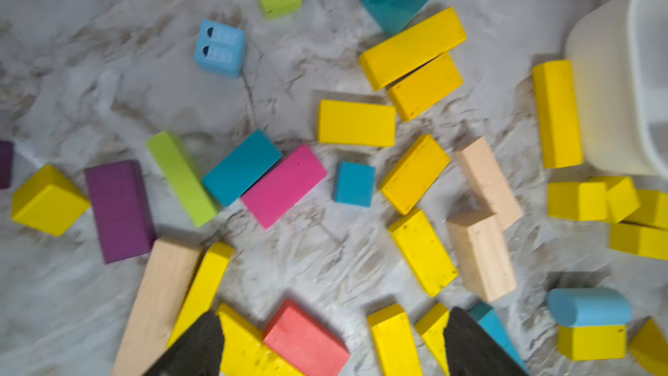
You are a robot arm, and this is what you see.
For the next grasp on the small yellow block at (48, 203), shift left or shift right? left
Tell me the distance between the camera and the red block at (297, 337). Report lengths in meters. 0.210
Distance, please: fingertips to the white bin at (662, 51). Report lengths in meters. 0.445
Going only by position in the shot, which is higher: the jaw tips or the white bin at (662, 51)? the white bin at (662, 51)
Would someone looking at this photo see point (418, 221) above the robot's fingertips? yes
